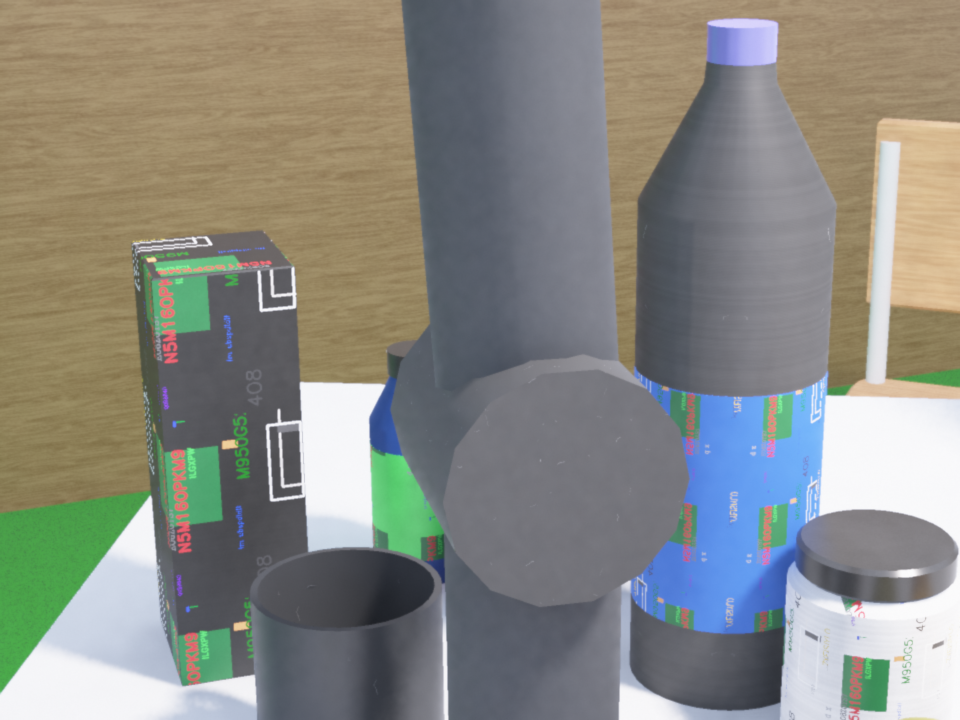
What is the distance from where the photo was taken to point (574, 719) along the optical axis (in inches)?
22.74

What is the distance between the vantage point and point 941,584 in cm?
71.6

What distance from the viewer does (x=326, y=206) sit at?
10.926 feet

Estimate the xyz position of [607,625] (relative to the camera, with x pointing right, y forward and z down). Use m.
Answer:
(0.043, 0.577, 0.090)

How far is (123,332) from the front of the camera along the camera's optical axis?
128.16 inches

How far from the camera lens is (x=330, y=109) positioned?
3276 mm

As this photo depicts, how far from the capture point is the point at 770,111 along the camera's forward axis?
28.83 inches

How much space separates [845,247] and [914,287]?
1347 mm

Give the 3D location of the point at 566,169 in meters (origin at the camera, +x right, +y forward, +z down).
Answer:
(0.026, 0.519, -0.058)

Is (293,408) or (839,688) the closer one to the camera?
(839,688)

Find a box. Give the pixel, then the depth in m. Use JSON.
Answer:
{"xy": [219, 435], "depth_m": 0.789}

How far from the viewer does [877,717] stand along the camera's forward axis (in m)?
0.72

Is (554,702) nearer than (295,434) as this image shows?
Yes

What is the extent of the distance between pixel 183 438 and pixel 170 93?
2.47m

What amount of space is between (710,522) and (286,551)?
0.668 ft

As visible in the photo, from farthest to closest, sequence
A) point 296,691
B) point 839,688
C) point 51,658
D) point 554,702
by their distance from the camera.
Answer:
point 51,658 → point 839,688 → point 296,691 → point 554,702

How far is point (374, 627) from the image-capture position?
2.202 feet

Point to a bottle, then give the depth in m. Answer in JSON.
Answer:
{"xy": [732, 374], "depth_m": 0.743}

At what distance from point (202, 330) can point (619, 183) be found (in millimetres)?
2831
